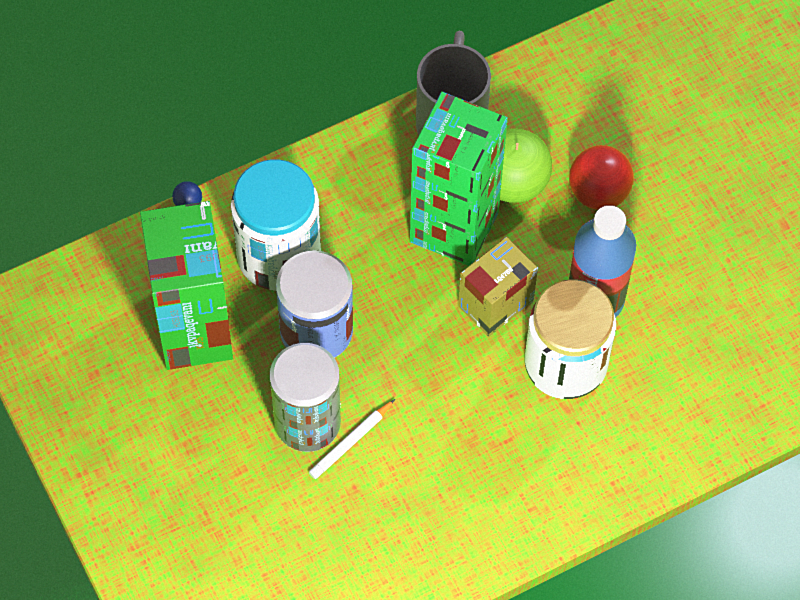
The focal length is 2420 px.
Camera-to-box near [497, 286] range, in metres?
2.39
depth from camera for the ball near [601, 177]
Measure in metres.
2.46
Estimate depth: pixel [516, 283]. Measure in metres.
2.39
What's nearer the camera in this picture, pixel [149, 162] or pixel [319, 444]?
pixel [319, 444]
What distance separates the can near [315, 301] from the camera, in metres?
2.34
